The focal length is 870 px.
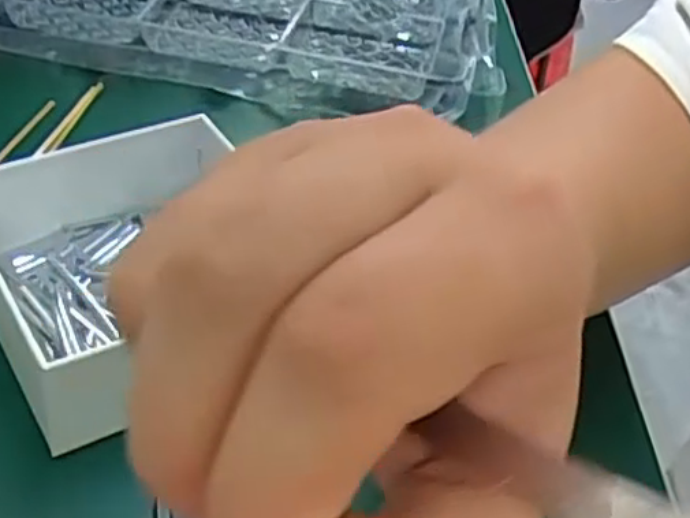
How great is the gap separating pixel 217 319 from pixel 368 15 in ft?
1.25

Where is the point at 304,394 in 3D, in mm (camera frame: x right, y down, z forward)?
(-5, 16, 104)

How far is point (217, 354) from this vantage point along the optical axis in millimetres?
109

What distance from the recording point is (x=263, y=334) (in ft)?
0.36

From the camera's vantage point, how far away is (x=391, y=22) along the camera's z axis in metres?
0.46

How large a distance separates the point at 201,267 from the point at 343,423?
1.02 inches

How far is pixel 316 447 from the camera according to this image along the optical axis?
104mm

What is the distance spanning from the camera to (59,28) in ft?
1.38

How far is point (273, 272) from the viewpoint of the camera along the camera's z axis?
111 mm

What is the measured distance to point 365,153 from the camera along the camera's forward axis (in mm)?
131

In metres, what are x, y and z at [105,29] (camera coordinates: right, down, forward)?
(-0.118, -0.114, 0.420)

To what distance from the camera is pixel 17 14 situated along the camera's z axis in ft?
1.34

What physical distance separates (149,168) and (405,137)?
22.8cm

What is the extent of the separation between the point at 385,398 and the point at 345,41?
35.5 cm

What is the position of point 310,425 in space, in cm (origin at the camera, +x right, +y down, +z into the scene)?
(-0.4, 2.0, 10.4)

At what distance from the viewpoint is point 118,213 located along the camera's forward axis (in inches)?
13.71
